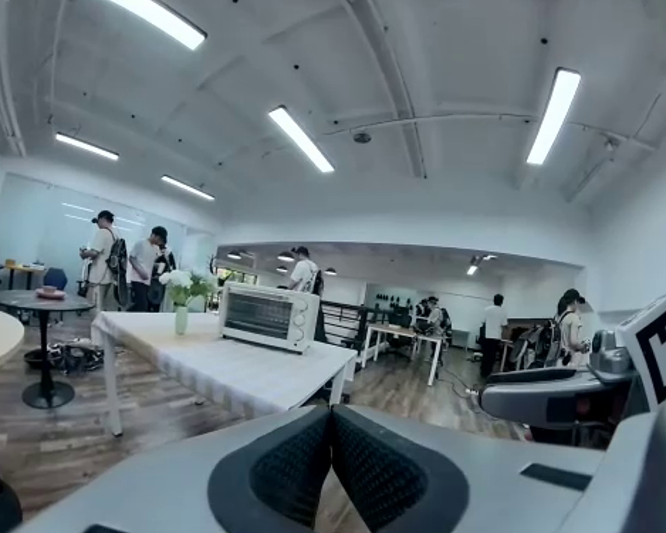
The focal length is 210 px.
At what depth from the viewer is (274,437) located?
66 mm

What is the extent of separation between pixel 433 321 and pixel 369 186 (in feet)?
11.313

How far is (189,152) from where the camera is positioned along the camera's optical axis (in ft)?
15.839

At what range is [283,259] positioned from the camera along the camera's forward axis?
6498mm

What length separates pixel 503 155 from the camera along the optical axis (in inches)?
132.70

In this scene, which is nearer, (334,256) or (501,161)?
(501,161)

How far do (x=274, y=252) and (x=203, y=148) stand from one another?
3.491 m

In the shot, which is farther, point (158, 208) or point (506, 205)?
point (158, 208)

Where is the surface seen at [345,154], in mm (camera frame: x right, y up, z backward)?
(280, 2514, -4636)

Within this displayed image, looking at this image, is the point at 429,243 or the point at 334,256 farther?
the point at 334,256

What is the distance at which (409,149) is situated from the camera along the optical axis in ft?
12.835

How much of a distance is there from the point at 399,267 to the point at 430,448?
6.267 m

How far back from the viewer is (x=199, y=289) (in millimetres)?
1005

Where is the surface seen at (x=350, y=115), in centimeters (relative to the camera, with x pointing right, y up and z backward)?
(30.5, 277.1, -362.9)

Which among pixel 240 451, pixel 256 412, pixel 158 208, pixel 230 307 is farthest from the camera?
pixel 158 208

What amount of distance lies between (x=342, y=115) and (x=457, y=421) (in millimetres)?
5232

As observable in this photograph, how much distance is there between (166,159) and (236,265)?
3784mm

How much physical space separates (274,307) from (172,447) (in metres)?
1.047

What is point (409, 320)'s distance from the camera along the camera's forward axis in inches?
190.72

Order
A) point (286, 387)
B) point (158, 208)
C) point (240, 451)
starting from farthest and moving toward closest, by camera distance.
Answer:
point (158, 208) > point (286, 387) > point (240, 451)

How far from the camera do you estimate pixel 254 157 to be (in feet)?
16.716

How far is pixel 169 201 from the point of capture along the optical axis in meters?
5.430

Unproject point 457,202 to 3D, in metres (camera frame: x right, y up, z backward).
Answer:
(2.712, 1.472, -4.342)
